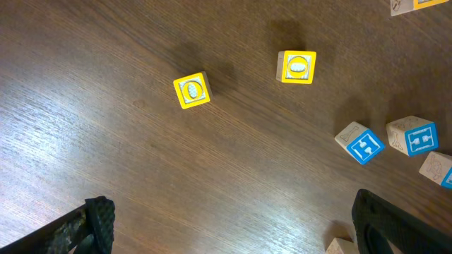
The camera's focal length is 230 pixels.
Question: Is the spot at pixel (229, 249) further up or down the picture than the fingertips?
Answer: down

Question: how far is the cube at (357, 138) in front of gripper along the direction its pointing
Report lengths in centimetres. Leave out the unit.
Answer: 13.9

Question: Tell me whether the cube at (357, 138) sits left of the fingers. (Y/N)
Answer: N

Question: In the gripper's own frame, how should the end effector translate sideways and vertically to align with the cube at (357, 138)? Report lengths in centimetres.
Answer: right 13.7, then down 4.3

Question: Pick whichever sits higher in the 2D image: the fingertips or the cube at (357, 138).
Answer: the cube at (357, 138)

